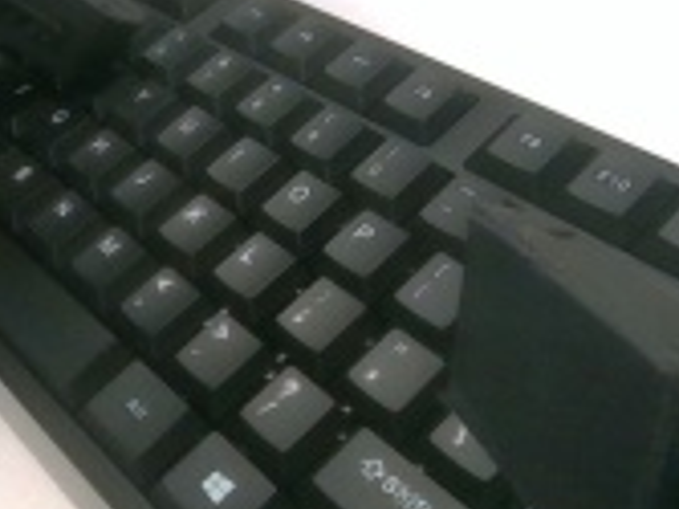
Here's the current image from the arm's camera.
Depth to the spot at x=311, y=437, please. A rough figure will do. 17 centimeters.
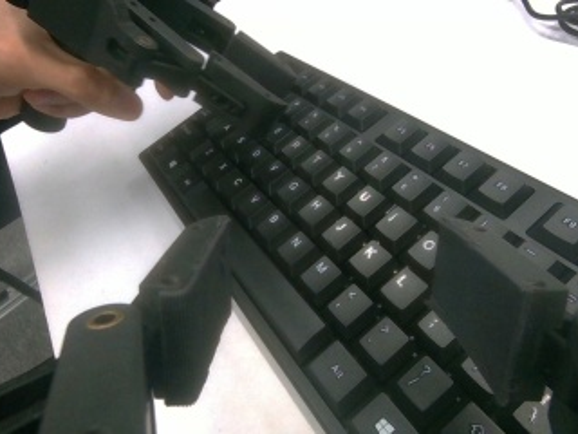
Depth to the spot at x=459, y=188, please. A rough figure will do. 17 centimeters.
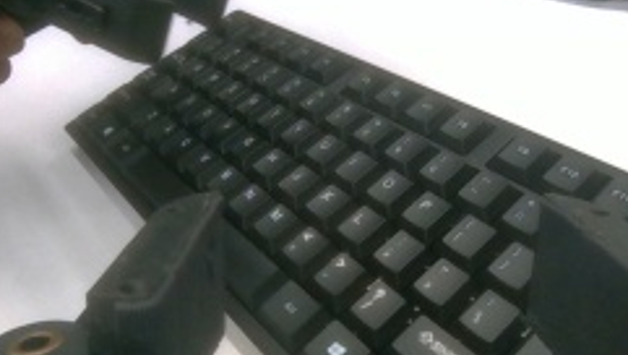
Depth to the spot at x=577, y=71, please. A rough figure will do. 26 centimeters.
